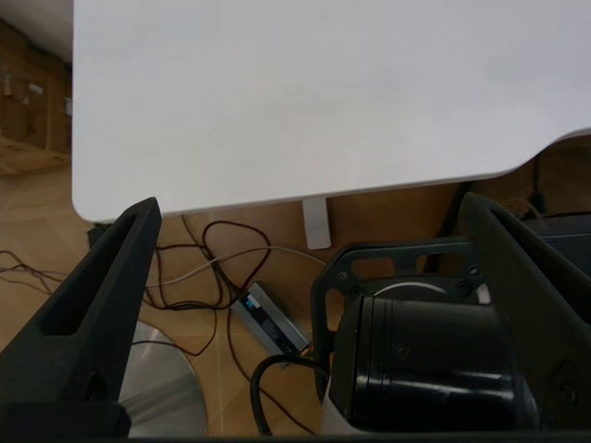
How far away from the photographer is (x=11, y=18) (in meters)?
1.029

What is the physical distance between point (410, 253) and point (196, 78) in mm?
253

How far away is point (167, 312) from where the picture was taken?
1175mm

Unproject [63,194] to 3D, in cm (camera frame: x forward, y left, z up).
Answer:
(133.4, 79.6, 9.1)

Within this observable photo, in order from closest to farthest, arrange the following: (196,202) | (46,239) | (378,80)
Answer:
(378,80) → (196,202) → (46,239)

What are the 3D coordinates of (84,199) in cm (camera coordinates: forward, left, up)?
(39.0, 21.0, 2.2)

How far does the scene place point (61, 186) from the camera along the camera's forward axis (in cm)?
133.9

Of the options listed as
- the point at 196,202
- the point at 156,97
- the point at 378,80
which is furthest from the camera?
the point at 156,97

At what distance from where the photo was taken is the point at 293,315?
3.575ft

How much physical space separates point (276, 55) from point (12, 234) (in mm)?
1422

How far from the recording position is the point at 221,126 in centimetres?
36.4

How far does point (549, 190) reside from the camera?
34.71 inches

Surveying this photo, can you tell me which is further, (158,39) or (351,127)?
(158,39)

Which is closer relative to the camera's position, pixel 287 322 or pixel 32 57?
pixel 287 322

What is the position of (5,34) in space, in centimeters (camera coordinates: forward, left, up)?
(105.1, 78.4, 50.4)

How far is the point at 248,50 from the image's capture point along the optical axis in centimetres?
36.7

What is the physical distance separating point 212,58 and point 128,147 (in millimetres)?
118

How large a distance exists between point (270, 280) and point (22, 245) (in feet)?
3.008

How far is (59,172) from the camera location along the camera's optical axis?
134.9 centimetres

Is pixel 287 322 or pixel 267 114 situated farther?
pixel 287 322

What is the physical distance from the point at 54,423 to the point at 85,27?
18.45 inches

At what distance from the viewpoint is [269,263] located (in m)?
1.124

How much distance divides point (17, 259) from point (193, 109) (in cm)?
133.2
